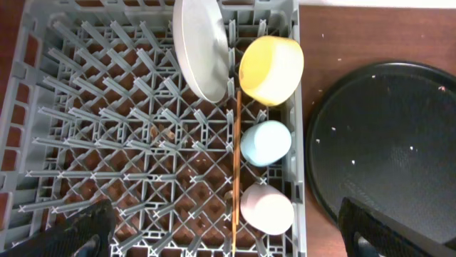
fingertips to the yellow bowl at (271, 68):
29 centimeters.
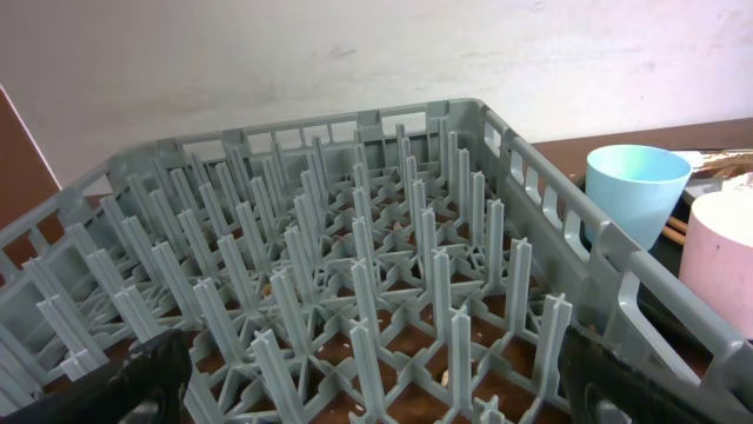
fingertips to the small blue cup at (644, 196):
31 centimeters.
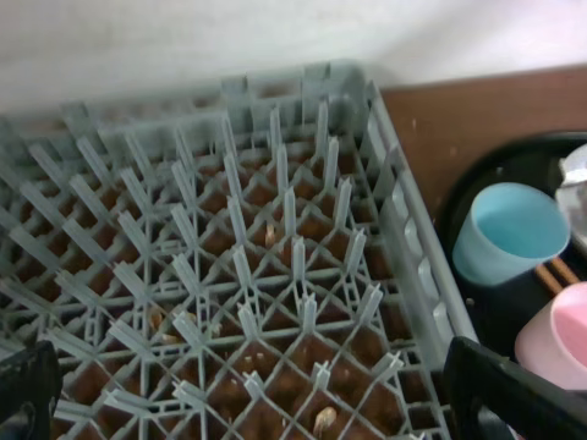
fingertips to the small blue cup at (514, 236):
38 centimeters.
